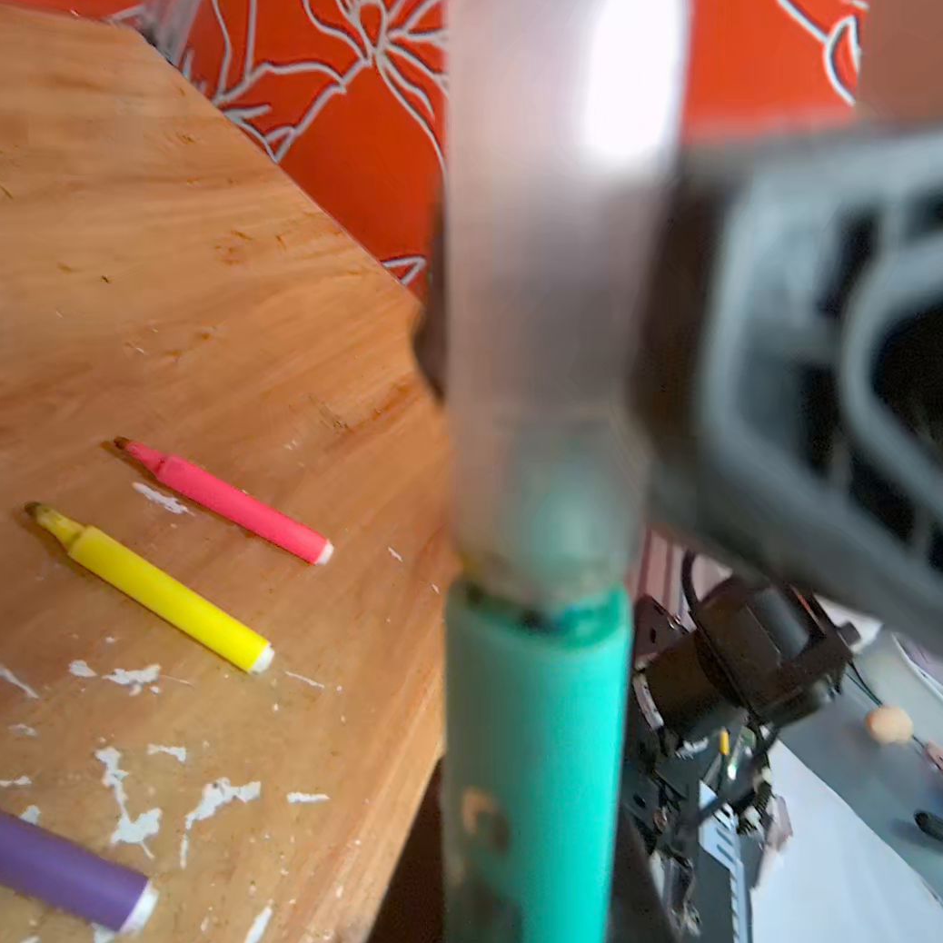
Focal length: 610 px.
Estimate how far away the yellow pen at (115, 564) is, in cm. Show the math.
Physical span ≈ 12.2 cm
Opposite edges: (28, 507), (268, 664)
Span in pixels = sqrt((268 - 28)^2 + (664 - 507)^2) = 287 px
Depth = focal length * physical span / span in pixels = 610 * 12.2 / 287 = 25.9 cm
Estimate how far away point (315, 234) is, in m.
0.59
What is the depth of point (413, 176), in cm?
68.0
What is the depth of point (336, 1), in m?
0.64
